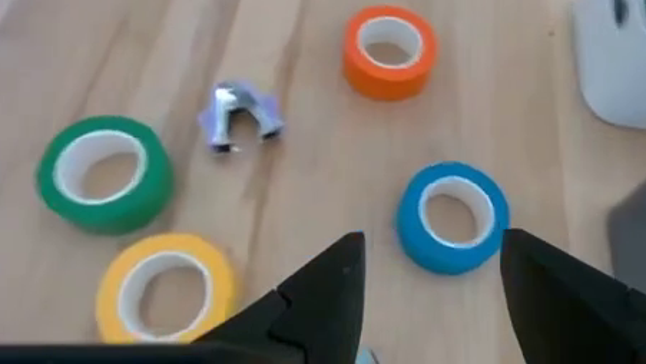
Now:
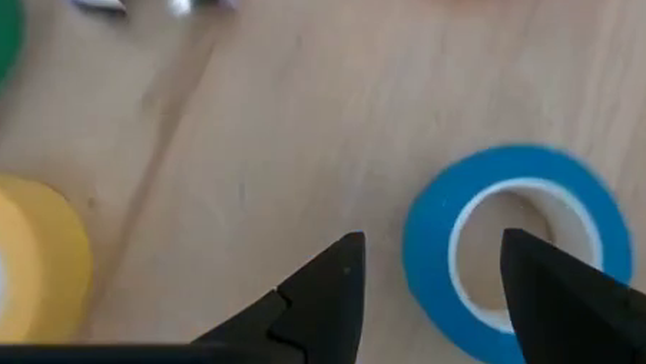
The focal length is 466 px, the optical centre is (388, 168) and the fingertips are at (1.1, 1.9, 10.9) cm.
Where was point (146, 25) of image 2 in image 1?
[237, 156]
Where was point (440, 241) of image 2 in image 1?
[415, 212]
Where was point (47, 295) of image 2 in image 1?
[230, 297]
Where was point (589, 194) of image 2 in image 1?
[478, 179]
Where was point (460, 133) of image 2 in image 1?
[409, 170]
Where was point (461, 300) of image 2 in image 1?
[434, 238]
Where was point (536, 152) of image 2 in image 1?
[447, 165]
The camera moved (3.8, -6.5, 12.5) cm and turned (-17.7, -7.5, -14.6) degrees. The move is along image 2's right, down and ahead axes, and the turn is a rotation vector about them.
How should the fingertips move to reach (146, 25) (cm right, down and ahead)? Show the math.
In image 1: (237, 156)
Lens distortion: small
Without the rotation = (237, 156) rotated by (17.7, 7.5, 14.6) degrees = (321, -22)
Disparity in x = 321 − 146 = 175 px
Pixels from centre = 321 − 388 = -67 px
Depth = (focal length × move right − pixels from centre × move ahead) ÷ disparity = (466 × 3.8 − (-67) × 12.5) ÷ 175 = (1770.8 − (-837.5)) ÷ 175 = 2608.3 ÷ 175 = 14.9 cm
Right of the camera = (x − centre x) × depth ÷ focal length = (146 − 388) × 14.9 ÷ 466 = -7.7 cm
Down from the camera = (y − centre y) × depth ÷ focal length = (25 − 168) × 14.9 ÷ 466 = -4.6 cm
Offset = (right, down, depth) − fingertips = (-7.7, -4.6, 14.9) − (1.1, 1.9, 10.9) = (-8.8, -6.5, 4.0) cm
Would closing now pinch that exact spot? no
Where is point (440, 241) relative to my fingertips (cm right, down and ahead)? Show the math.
In image 1: (415, 212)
Lens distortion: small
Without the rotation = (415, 212) rotated by (17.7, 7.5, 14.6) degrees = (484, 81)
Disparity in y = 81 − 241 = -160 px
Pixels from centre = 81 − 168 = -87 px
Depth = (focal length × move down − pixels from centre × move ahead) ÷ disparity = (466 × (-6.5) − (-87) × 12.5) ÷ (-160) = (-3029 − (-1087.5)) ÷ (-160) = -1941.5 ÷ (-160) = 12.1 cm
Right of the camera = (x − centre x) × depth ÷ focal length = (440 − 388) × 12.1 ÷ 466 = 1.4 cm
Down from the camera = (y − centre y) × depth ÷ focal length = (241 − 168) × 12.1 ÷ 466 = 1.9 cm
Offset = (right, down, depth) − fingertips = (1.4, 1.9, 12.1) − (1.1, 1.9, 10.9) = (0.3, 0.0, 1.2) cm
Would closing now pinch that exact spot? maybe
